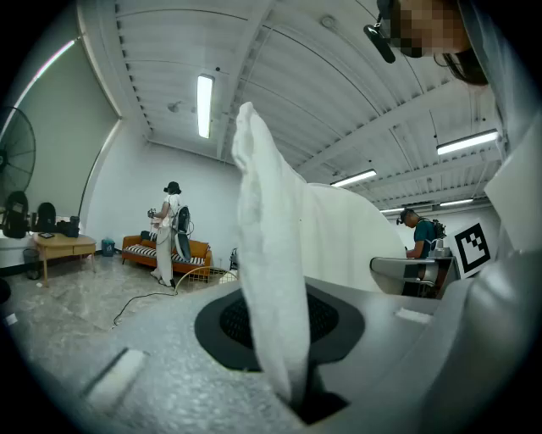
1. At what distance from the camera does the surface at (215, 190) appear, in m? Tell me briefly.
2.84m.
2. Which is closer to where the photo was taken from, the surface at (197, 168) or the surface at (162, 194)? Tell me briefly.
Looks like the surface at (162, 194).
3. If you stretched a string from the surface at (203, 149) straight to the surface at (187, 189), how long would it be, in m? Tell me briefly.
Best guess: 1.01m.
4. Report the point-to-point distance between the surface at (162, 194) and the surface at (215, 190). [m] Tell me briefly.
Roughly 1.22m.
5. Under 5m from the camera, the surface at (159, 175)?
yes
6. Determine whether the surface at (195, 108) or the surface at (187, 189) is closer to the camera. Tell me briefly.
I'd say the surface at (195, 108).
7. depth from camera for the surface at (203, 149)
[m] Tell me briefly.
Roughly 2.62m.
